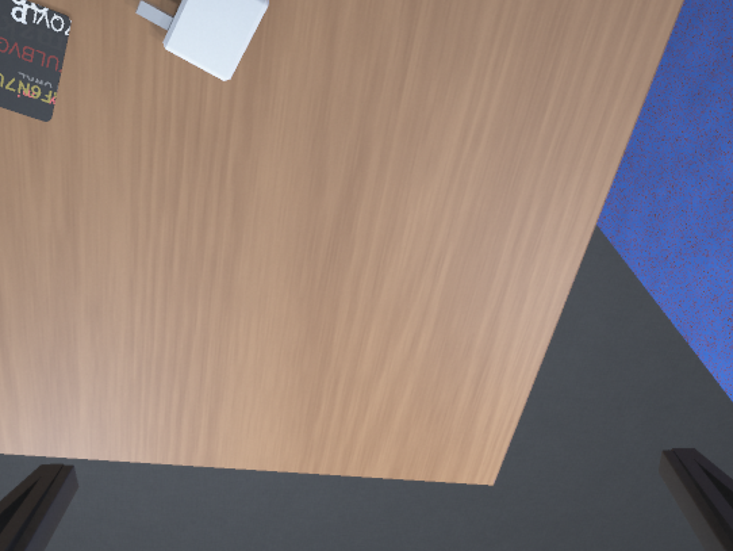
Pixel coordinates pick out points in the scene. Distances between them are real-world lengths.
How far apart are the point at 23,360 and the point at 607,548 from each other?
4.782ft

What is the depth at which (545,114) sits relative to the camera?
1.191 ft

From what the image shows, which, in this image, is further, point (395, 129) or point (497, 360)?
point (497, 360)

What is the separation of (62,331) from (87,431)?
80 mm

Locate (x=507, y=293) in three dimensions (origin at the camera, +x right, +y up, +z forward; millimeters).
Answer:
(85, -11, 422)

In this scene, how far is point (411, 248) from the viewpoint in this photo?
0.40m

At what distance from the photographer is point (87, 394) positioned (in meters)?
0.44

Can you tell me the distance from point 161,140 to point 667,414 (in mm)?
1247

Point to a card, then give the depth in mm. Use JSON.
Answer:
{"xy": [0, 48], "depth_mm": 324}

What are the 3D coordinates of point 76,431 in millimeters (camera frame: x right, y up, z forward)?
(-185, -99, 452)

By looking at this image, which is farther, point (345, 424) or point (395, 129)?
point (345, 424)

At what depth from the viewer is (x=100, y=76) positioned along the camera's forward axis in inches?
13.19

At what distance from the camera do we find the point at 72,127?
0.35 metres

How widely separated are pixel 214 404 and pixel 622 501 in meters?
1.26

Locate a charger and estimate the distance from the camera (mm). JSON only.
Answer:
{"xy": [208, 16], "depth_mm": 312}

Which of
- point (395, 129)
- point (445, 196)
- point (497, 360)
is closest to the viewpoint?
point (395, 129)

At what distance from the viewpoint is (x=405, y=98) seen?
35.2cm

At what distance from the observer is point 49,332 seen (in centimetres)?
41.0

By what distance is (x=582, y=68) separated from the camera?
35.1 cm
